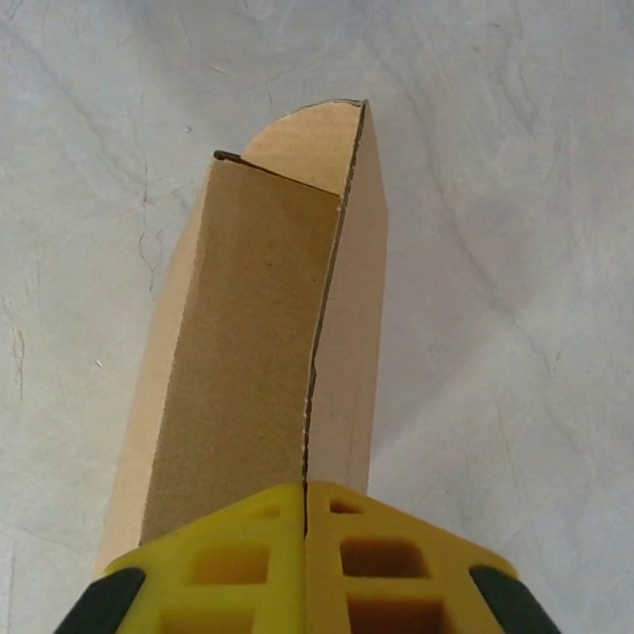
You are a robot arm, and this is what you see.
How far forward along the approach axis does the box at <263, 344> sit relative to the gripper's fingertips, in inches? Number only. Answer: 2.0
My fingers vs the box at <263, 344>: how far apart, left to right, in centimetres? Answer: 1.0 left
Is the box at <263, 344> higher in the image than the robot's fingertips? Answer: yes
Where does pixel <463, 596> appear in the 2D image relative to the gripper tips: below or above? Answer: below
